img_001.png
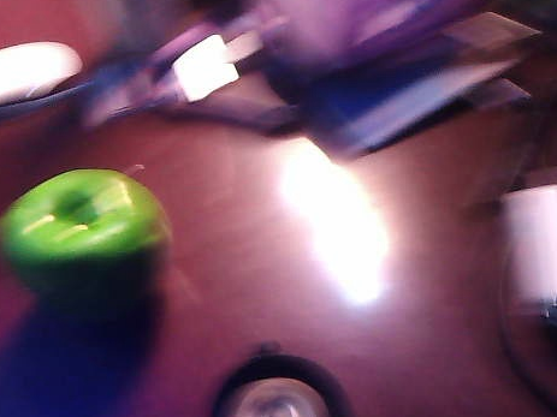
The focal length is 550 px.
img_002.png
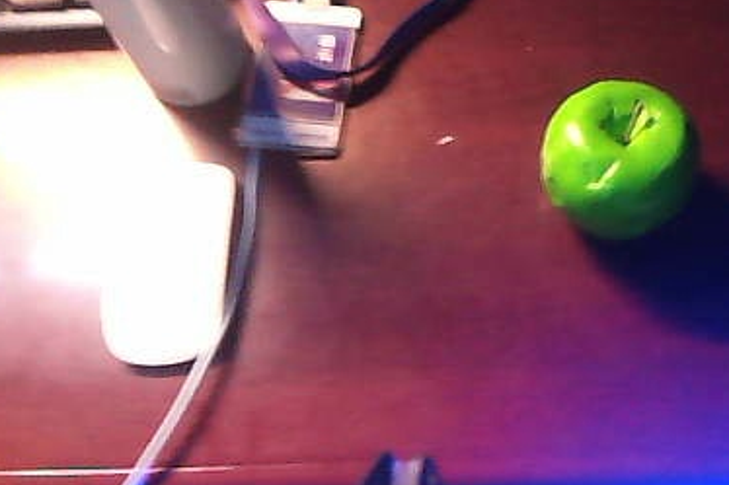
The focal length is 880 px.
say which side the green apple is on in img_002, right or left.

Right.

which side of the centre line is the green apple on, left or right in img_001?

Left.

